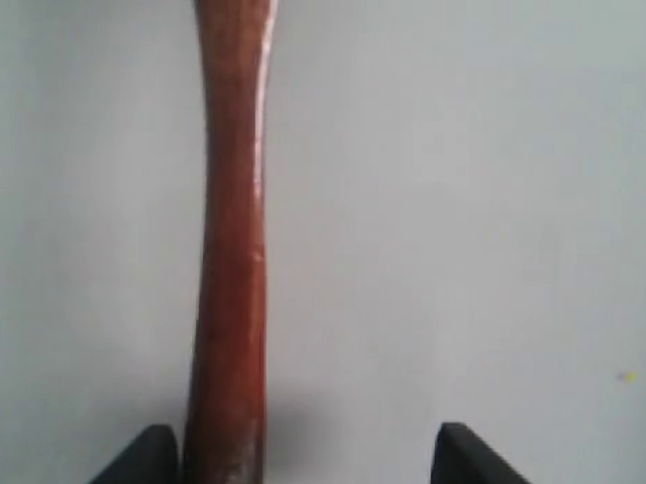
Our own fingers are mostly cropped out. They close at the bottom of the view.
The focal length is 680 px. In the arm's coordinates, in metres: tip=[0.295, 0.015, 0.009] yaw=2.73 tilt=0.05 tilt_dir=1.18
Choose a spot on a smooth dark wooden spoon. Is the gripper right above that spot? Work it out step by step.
Smooth dark wooden spoon: pixel (224, 441)
Spot straight below the gripper: (305, 428)
Gap right in the image: about -0.014 m
Gap up in the image: about 0.014 m
Image right, in the arm's axes = (cos(yaw), sin(yaw)) = (cos(2.73), sin(2.73)) = (-0.916, 0.400)
Image up, in the arm's axes = (-sin(yaw), cos(yaw)) = (-0.400, -0.916)
Move = gap right * image right + gap up * image up = -0.014 * (-0.916, 0.400) + 0.014 * (-0.400, -0.916) = (0.007, -0.018) m
New position = tip + move = (0.295, 0.015) + (0.007, -0.018) = (0.302, -0.003) m
Length of the move = sqrt(0.007^2 + (-0.018)^2) = 0.019 m
Lined up (within 0.02 m)? 0.019 < 0.02, so yes
